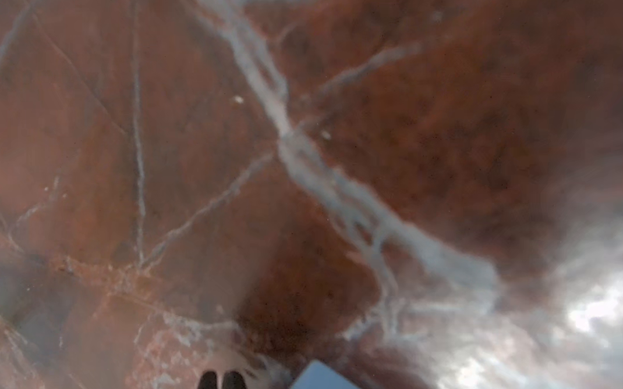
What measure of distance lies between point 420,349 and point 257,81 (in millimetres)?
55

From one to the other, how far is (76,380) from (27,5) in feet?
0.410

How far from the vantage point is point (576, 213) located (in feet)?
0.208

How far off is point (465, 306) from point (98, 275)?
0.290ft

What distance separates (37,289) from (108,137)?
0.072 metres

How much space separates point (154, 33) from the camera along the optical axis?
0.065 metres

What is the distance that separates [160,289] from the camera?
0.097 m

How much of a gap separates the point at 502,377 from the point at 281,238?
1.69 inches

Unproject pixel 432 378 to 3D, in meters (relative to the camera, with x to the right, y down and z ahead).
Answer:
(0.021, 0.032, 0.084)

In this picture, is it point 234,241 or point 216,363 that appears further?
point 216,363

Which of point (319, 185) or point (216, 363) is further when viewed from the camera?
point (216, 363)

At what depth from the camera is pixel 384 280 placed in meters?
0.077

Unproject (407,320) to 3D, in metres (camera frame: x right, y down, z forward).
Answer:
(0.016, 0.021, 0.080)

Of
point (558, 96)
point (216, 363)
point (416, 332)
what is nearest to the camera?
point (558, 96)

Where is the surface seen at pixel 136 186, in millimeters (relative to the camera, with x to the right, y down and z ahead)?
(-40, -2, 83)

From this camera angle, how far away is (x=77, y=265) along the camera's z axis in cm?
10.3

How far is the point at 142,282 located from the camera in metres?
0.098

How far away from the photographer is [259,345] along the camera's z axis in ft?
0.312

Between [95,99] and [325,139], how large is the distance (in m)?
0.049

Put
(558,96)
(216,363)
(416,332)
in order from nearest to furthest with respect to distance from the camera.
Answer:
(558,96), (416,332), (216,363)

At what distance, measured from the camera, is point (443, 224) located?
6.9 cm

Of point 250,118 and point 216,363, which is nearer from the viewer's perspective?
point 250,118

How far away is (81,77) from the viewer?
0.240 feet
